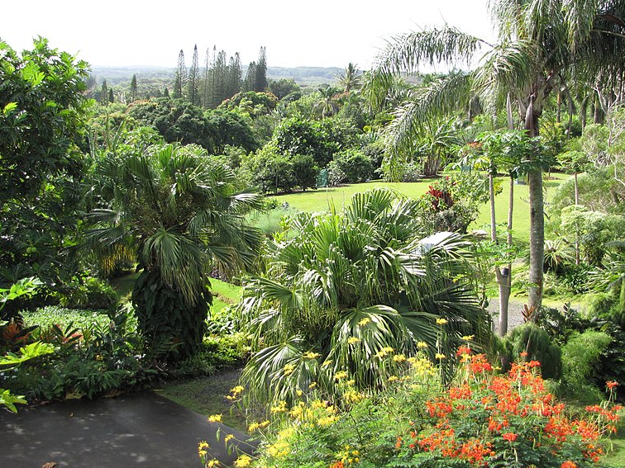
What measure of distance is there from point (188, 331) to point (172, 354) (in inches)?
17.3

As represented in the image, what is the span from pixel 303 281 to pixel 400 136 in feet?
13.2

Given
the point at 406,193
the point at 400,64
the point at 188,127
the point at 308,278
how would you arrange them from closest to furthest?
the point at 308,278
the point at 400,64
the point at 406,193
the point at 188,127

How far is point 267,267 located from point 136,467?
2.74 meters

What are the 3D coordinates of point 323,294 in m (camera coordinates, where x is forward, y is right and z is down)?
(6.30, 0.12, 0.63)

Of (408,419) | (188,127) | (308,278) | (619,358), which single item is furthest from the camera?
(188,127)

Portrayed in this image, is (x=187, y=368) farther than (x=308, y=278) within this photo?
Yes

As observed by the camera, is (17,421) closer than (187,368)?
Yes

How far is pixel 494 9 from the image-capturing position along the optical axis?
9220 mm

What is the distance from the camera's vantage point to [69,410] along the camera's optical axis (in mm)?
7729

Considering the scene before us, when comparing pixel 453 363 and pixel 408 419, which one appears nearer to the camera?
pixel 408 419

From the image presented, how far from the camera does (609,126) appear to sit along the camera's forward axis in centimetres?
1521

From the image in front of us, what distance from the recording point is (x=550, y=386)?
6.77 meters

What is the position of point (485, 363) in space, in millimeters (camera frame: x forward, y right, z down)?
(4894, 1405, 1053)

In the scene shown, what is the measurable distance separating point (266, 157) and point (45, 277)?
20453 mm

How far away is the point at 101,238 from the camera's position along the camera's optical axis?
8501 millimetres

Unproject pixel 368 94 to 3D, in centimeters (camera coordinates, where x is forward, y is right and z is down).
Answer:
(971, 90, -224)

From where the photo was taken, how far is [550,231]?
13.7 meters

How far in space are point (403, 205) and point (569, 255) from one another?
26.6 ft

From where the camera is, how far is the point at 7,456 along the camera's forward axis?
6.46 metres

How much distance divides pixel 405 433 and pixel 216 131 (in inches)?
1682

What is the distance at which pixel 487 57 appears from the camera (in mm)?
8538

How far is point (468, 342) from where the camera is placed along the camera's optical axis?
6119 mm
